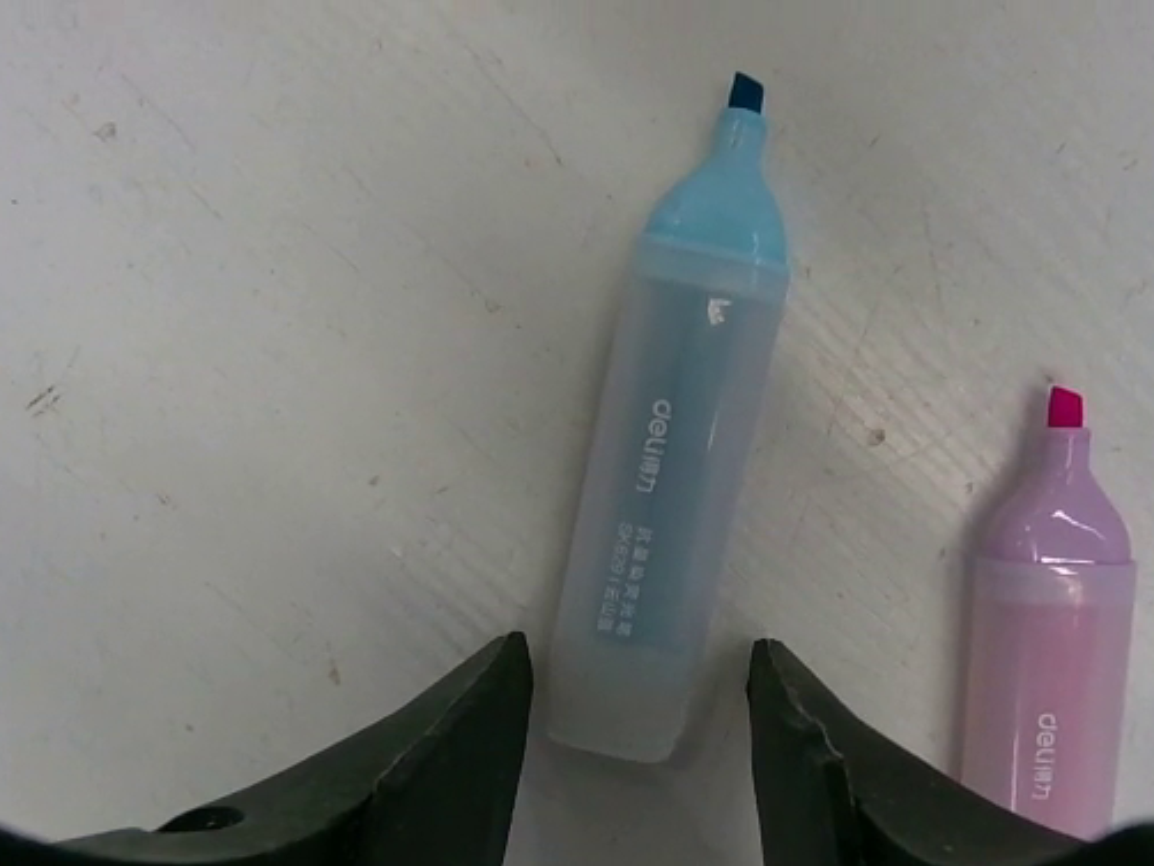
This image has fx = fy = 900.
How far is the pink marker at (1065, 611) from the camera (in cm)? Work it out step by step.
Real span ≈ 2.3 cm
Endpoints: (975, 603), (1130, 617)
Apparent span = √((1130 - 975)² + (617 - 603)²) = 156 px
Distance = focal length · real span / apparent span = 900 · 2.3 / 156 = 13.3 cm
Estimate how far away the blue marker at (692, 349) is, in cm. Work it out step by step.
Real span ≈ 10.5 cm
Endpoints: (599, 750), (755, 81)
Apparent span = √((755 - 599)² + (750 - 81)²) = 687 px
Distance = focal length · real span / apparent span = 900 · 10.5 / 687 = 13.8 cm
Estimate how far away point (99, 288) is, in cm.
14.7
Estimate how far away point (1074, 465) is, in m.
0.134
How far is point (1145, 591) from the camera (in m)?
0.146
